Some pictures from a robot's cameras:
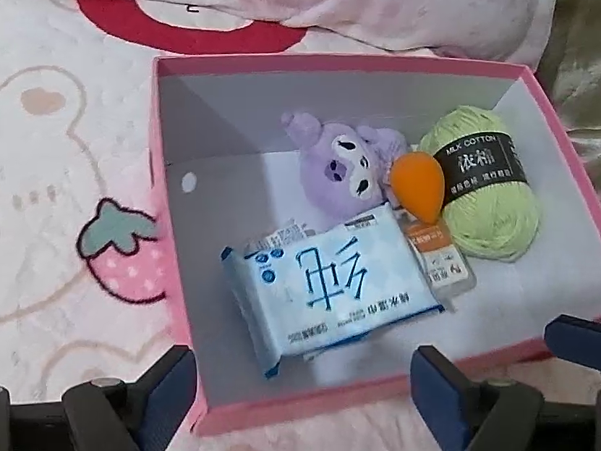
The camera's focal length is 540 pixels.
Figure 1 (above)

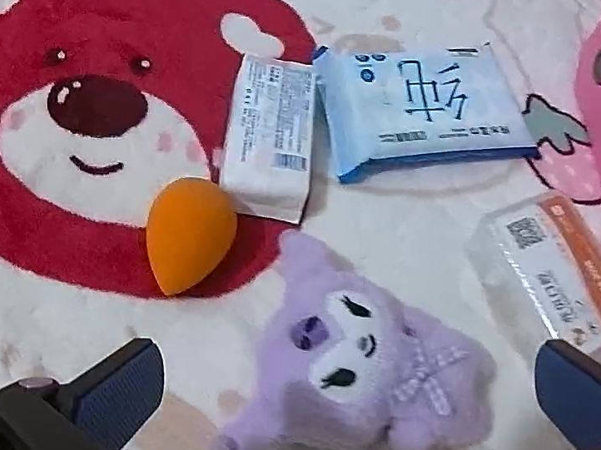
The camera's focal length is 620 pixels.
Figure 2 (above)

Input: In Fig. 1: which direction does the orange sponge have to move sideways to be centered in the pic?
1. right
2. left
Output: 2. left
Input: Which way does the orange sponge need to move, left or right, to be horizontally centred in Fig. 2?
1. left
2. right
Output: 2. right
